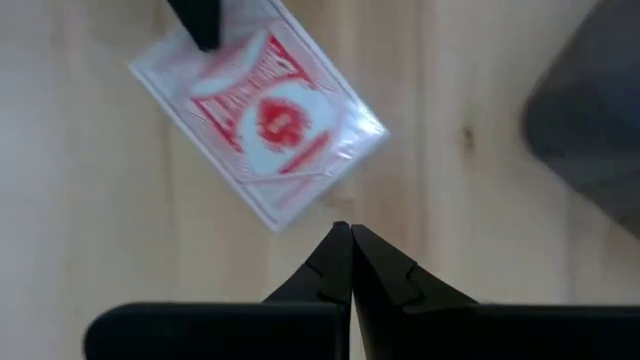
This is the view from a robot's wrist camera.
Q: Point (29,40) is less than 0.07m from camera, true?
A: No
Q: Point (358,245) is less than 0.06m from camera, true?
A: No
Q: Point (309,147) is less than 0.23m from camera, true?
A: Yes
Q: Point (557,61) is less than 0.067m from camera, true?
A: No
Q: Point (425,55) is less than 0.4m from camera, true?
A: Yes
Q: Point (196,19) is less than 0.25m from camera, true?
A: Yes
